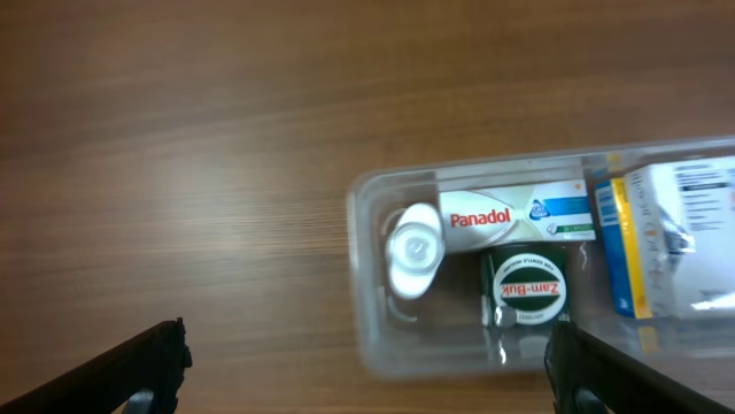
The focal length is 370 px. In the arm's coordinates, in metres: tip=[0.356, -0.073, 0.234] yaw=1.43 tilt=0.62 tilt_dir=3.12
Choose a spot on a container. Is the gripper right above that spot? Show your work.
Container: at (425, 335)
Going straight down, the gripper lands at: (391, 287)
Error right in the picture ~ 0.030 m
Error up in the picture ~ -0.041 m
Picture right, in the arm's axes = (cos(yaw), sin(yaw)) = (cos(1.43), sin(1.43)) = (0.140, 0.990)
Picture up, in the arm's axes = (-sin(yaw), cos(yaw)) = (-0.990, 0.140)
Move = error right * picture right + error up * picture up = 0.030 * (0.140, 0.990) + (-0.041) * (-0.990, 0.140) = (0.045, 0.024) m
Target = tip + move = (0.356, -0.073) + (0.045, 0.024) = (0.401, -0.049) m
Length of the move = sqrt(0.045**2 + 0.024**2) = 0.051 m
Lined up (within 0.02 m)? 0.051 >= 0.02, so no
